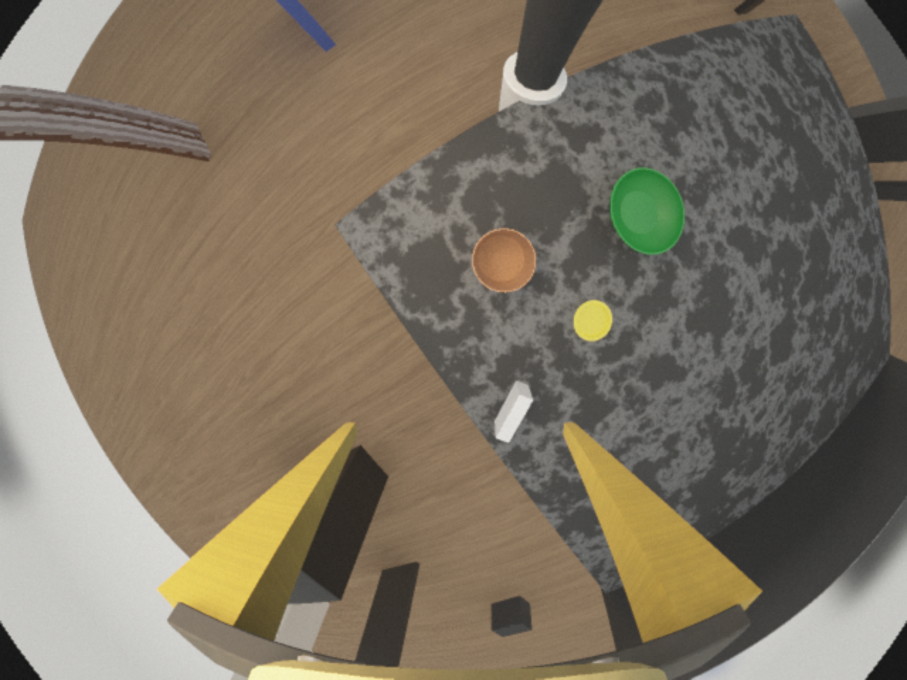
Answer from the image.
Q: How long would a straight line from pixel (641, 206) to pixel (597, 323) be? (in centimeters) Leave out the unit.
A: 18.8
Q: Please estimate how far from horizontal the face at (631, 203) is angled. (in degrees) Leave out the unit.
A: 1
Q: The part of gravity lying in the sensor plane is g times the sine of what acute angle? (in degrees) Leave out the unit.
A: 17
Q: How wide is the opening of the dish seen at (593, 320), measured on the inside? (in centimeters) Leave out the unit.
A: 5.1
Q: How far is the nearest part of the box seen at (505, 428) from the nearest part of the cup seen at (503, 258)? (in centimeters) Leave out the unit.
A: 14.5
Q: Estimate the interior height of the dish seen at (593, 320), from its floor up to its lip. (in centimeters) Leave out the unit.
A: 0.7
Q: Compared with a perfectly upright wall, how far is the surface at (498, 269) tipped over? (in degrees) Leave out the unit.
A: 90
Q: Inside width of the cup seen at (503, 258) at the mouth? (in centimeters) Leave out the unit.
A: 7.4
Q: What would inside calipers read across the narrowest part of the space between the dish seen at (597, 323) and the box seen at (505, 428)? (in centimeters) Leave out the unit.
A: 10.8
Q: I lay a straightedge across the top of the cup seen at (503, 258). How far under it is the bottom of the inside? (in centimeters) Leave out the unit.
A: 6.4
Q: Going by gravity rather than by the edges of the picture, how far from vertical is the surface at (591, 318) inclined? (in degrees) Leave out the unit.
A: 90
